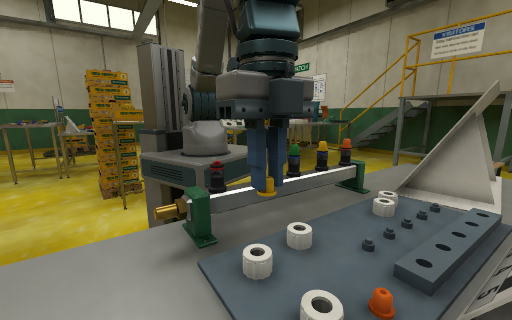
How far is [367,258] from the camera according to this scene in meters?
0.320

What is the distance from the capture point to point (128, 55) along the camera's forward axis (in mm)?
7055

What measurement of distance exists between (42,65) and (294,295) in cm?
849.3

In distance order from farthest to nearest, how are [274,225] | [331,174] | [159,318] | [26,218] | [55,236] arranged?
[26,218] > [55,236] > [331,174] > [274,225] > [159,318]

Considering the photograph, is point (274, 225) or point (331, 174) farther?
point (331, 174)

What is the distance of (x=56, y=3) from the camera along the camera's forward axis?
599.1cm

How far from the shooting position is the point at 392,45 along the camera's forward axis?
5.362m

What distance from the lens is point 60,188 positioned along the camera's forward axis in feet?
10.605

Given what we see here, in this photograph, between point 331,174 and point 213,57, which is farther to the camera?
point 213,57

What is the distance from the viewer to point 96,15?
6472mm

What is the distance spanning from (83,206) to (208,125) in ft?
8.784

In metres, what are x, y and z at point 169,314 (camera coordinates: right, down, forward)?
(-0.090, 0.161, 0.241)

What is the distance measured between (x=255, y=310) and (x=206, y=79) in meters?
0.577

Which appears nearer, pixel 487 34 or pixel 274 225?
pixel 274 225

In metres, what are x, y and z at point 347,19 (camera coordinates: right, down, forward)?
(2.461, -3.778, 6.211)

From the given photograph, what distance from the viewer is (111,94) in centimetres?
268.0

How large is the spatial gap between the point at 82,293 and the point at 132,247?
0.310 ft

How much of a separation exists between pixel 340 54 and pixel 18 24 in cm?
828.1

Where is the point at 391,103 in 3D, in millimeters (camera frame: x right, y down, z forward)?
(3241, -1351, 5524)

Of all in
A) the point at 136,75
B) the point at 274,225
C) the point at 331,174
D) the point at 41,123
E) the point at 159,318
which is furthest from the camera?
the point at 136,75

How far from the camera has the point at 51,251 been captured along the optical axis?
1.755 m

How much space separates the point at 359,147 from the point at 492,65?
2.916 meters

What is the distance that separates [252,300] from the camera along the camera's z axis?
0.249 metres
